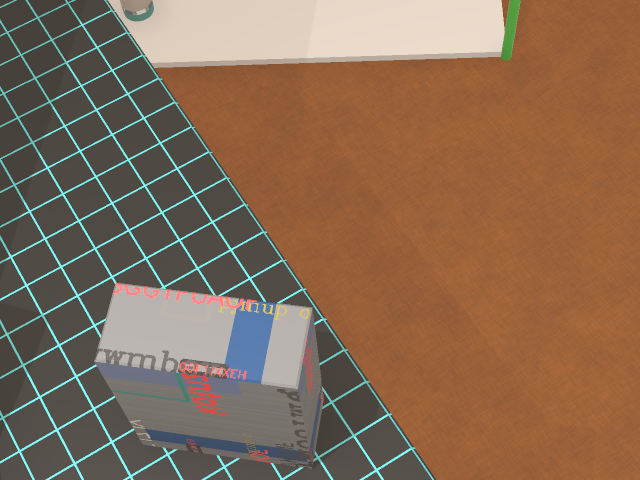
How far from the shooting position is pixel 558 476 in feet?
4.375

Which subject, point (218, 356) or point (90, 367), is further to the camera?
point (90, 367)

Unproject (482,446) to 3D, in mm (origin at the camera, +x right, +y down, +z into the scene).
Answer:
(197, 250, 1355)

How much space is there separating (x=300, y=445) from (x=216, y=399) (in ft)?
0.158

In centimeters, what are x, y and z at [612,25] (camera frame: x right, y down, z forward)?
(43.1, -31.6, 165.0)

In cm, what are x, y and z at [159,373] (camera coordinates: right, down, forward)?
(-5.5, 4.5, 38.0)

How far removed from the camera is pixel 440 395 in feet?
4.556

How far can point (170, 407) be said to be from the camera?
41.0cm

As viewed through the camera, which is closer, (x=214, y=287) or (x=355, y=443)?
(x=355, y=443)

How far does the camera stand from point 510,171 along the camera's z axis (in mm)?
1538

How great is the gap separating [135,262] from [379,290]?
0.976 metres

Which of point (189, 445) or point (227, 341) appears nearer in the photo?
point (227, 341)

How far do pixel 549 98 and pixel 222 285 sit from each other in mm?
1182

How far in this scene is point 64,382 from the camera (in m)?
0.474

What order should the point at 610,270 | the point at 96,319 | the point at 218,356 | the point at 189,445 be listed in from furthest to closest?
the point at 610,270 → the point at 96,319 → the point at 189,445 → the point at 218,356

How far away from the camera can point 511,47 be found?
1603mm

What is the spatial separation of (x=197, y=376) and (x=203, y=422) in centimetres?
4.9

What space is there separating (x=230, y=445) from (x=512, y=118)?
1.207m

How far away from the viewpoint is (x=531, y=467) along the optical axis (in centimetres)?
134.0

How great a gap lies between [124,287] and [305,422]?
0.268 ft

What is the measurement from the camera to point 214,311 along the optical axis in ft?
1.266

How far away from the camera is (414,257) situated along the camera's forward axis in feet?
4.862

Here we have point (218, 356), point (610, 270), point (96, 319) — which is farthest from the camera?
point (610, 270)
